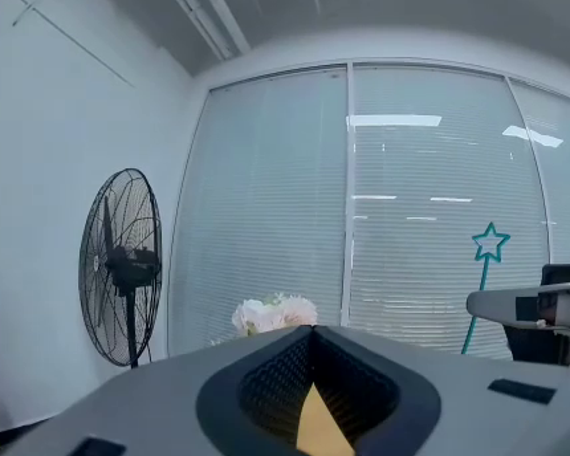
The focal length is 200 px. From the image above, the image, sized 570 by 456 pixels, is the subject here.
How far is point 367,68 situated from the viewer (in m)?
1.022

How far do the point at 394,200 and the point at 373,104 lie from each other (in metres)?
0.606

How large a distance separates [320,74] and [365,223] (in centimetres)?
104.9

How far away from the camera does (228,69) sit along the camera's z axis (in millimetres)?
1420

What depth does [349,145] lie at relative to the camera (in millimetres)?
980

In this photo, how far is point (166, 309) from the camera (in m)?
1.221

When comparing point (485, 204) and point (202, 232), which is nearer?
point (485, 204)

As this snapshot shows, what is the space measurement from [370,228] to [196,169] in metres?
1.177

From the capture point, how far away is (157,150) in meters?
1.335

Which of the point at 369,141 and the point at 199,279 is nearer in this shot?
the point at 369,141

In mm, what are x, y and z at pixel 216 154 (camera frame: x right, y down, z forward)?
(-463, -486, 1284)

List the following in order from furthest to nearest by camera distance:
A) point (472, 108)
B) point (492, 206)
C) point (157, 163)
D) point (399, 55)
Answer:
point (157, 163)
point (399, 55)
point (472, 108)
point (492, 206)

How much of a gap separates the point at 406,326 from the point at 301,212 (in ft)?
2.472

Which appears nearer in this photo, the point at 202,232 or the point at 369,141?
the point at 369,141

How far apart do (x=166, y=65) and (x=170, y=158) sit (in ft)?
2.675

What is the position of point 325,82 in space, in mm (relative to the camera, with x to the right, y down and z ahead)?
(233, -943, 1105)

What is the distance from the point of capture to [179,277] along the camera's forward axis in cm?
123.2

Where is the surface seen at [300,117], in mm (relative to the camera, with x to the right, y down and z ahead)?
(77, -670, 1116)

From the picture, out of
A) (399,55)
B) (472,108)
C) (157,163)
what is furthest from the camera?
(157,163)

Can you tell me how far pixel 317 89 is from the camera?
1.115 meters

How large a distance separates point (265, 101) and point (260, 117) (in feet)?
0.451

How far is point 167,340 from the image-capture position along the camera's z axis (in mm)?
1195

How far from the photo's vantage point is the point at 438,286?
2.394ft
